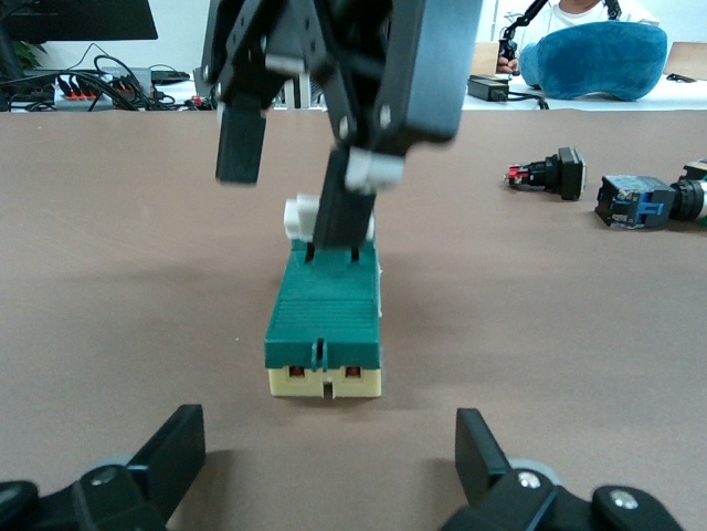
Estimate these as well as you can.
- I want to know how far point (x=301, y=325) is from the camera.
A) 10.8cm
B) 16.2cm
- B
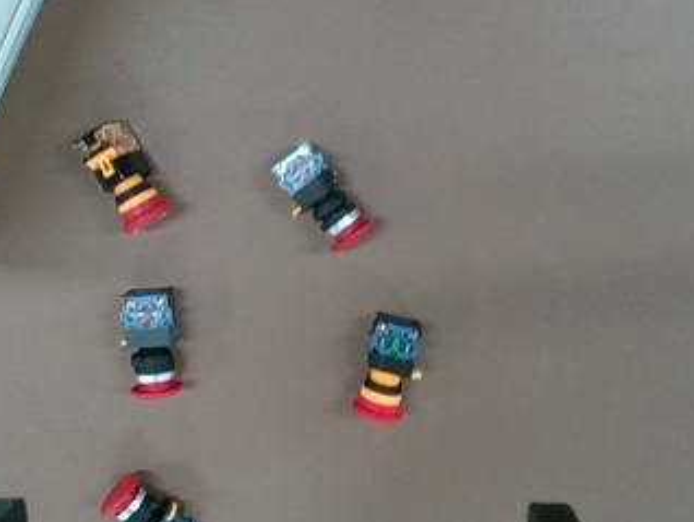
- I want to know how far point (x=182, y=413) is from the camera.
A) 64.9cm
B) 43.3cm
- A
